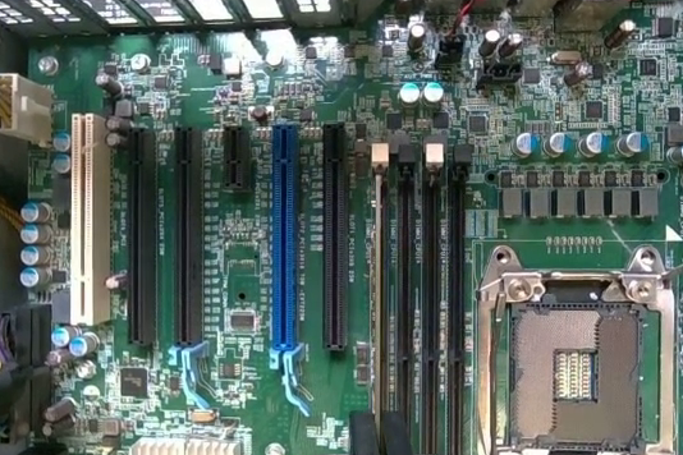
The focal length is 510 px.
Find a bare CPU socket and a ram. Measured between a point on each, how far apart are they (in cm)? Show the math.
Bare CPU socket: pixel (574, 363), depth ≈ 20.0 cm
Ram: pixel (375, 306), depth ≈ 20.6 cm
Difference across the image ≈ 8.2 cm
Depth difference = 20.6 - 20.0 = 0.6 cm
Distance = √(difference across the image² + depth difference²) = √(8.2² + 0.6²) = 8.2 cm
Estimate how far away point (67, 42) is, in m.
0.218
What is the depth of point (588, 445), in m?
0.199
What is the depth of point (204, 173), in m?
0.214
